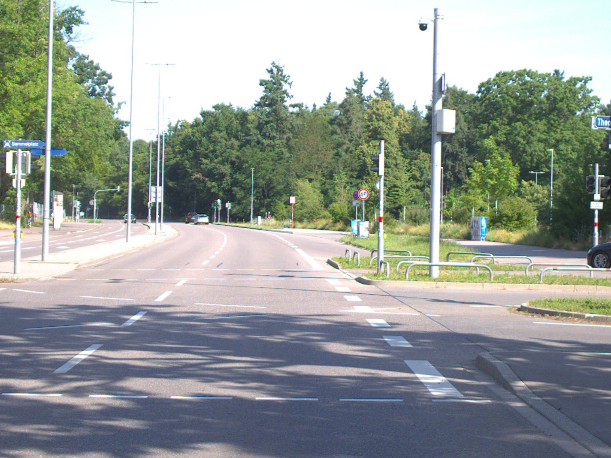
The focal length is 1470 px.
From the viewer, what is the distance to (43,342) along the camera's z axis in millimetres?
17041

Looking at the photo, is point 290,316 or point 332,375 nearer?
point 332,375

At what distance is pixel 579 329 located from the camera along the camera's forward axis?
68.0ft

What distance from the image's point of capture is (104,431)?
33.6 feet

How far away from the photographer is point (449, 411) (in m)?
11.5

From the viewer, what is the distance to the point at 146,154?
74.8m

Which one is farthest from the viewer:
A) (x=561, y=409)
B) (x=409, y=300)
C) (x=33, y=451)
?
(x=409, y=300)

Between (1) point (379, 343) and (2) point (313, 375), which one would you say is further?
(1) point (379, 343)

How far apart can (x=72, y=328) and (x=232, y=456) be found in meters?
10.3

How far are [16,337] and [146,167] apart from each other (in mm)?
57113

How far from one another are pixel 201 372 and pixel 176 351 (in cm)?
222

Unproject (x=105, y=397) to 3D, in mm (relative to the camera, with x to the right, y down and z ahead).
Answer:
(-1624, 1359, 11952)

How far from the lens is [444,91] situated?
3313 centimetres

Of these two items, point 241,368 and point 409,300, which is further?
point 409,300

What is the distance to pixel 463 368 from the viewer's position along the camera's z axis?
14.8 metres

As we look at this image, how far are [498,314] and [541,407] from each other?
11.3m

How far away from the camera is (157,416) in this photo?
35.9 feet

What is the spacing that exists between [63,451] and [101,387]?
354 cm

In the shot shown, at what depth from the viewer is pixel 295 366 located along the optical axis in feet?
48.8

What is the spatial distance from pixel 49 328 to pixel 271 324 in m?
3.08

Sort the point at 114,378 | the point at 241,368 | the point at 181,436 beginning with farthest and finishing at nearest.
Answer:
the point at 241,368
the point at 114,378
the point at 181,436

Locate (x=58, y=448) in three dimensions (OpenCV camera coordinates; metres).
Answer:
(-1.58, 1.39, 9.38)

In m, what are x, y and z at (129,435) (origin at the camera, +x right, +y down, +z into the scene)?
(-1.19, 1.39, 9.93)
